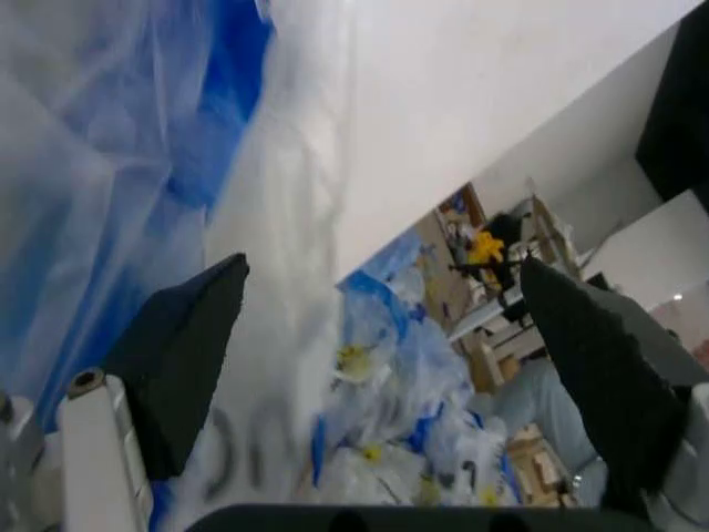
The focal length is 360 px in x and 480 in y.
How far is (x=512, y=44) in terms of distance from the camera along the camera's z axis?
398 millimetres

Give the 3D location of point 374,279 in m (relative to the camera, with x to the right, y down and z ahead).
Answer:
(0.052, 0.023, 0.874)

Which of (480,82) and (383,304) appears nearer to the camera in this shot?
(480,82)

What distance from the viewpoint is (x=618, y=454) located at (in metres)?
0.08

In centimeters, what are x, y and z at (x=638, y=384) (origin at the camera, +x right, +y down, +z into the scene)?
(6.2, 1.9, 7.8)

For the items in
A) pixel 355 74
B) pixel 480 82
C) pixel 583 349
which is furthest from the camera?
pixel 480 82

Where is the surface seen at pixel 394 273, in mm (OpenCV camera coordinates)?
(135, 15, 1180)

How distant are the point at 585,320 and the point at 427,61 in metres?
0.32

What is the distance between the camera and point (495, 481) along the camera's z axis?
93.1cm

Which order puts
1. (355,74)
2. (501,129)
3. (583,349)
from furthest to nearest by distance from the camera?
(501,129), (355,74), (583,349)

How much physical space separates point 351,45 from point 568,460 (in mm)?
1691

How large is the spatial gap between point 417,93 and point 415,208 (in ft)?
0.70

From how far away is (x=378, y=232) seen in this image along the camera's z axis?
600mm

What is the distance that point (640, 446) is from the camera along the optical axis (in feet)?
0.26

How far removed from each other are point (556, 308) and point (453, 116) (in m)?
0.38

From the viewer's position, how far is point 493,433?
1005 millimetres

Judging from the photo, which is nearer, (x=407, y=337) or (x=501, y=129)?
(x=501, y=129)

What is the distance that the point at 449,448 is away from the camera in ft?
3.15

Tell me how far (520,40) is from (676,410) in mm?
406

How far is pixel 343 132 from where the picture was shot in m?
0.39

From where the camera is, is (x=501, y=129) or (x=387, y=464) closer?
(x=501, y=129)

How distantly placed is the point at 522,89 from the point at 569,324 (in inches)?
17.35

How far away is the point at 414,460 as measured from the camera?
938mm
